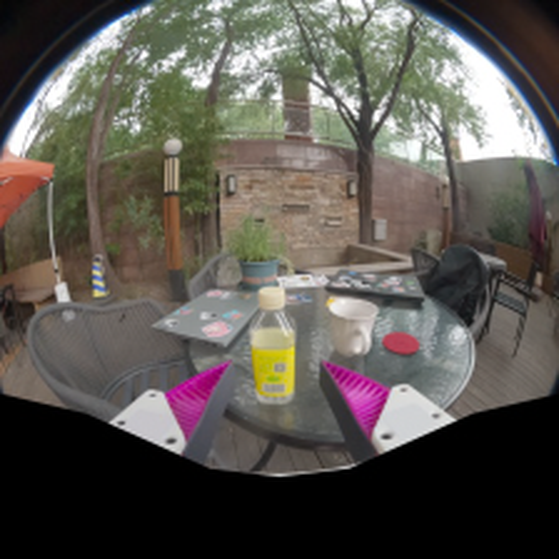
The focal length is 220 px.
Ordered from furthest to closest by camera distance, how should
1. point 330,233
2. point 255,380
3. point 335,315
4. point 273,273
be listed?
1. point 330,233
2. point 273,273
3. point 335,315
4. point 255,380

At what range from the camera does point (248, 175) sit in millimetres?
3042

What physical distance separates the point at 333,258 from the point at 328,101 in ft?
10.112

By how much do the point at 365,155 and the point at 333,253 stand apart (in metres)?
1.966

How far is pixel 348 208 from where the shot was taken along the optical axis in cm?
370.2

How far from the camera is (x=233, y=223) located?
10.386 feet

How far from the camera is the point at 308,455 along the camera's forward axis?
719mm

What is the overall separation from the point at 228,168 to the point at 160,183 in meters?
1.088

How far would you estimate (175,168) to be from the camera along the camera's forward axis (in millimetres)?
1891

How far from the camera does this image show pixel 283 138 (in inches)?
120.44

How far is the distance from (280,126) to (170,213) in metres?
2.358

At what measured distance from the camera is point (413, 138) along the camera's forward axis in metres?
3.601

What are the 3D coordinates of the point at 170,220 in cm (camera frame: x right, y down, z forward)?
(-117.1, -61.2, 205.9)

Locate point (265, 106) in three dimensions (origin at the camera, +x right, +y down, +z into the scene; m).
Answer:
(-0.251, -2.861, 2.760)

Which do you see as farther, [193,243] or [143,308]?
[193,243]

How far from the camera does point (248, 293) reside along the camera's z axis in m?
0.675

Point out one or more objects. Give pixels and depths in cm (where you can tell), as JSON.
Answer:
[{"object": "round glass patio table", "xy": [318, 385]}, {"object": "dark chair", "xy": [467, 280]}, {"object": "small clear bottle", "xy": [273, 348]}, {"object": "potted plant", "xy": [255, 248], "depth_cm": 71.4}, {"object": "pale cup", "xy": [348, 323], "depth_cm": 35.3}]

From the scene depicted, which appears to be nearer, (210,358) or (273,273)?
(210,358)
